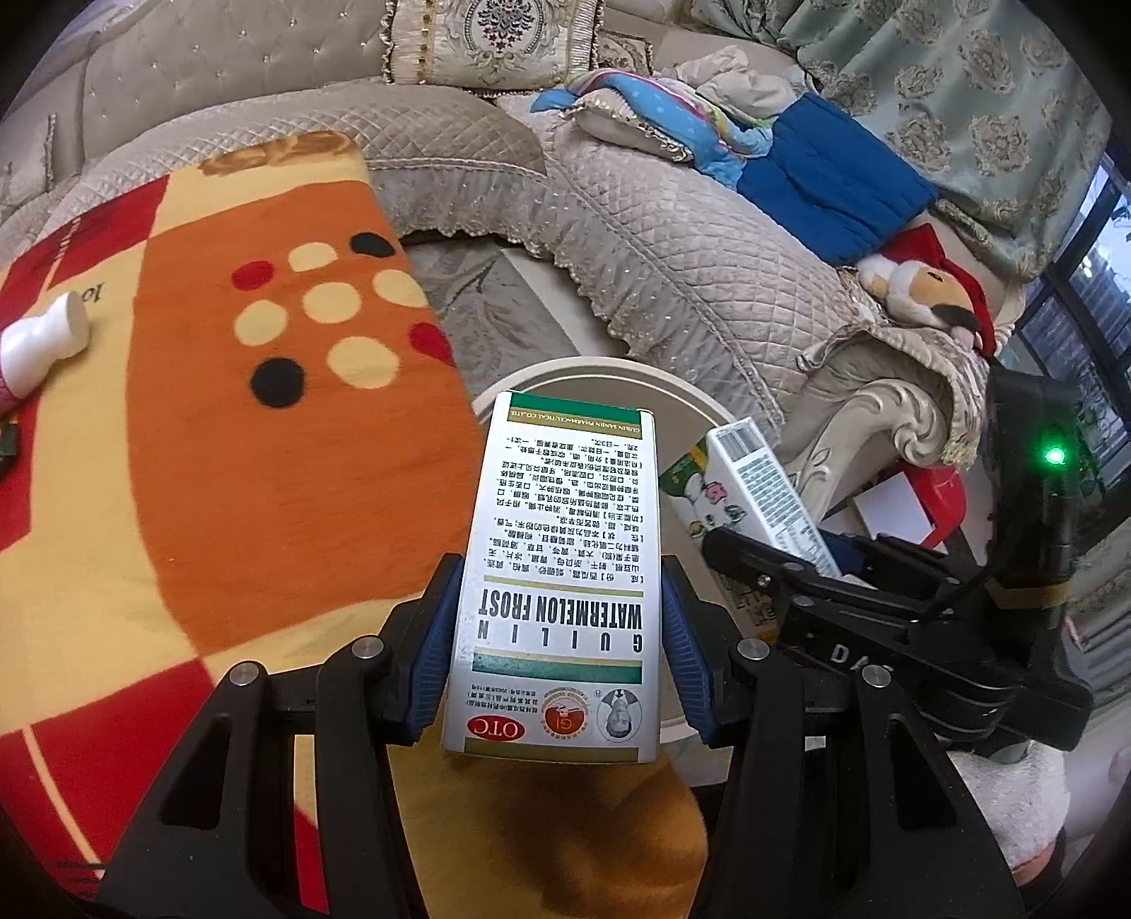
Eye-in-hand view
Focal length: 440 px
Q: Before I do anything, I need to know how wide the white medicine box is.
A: around 5.0cm
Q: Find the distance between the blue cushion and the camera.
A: around 69.9cm
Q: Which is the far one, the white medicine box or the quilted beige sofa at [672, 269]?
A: the quilted beige sofa
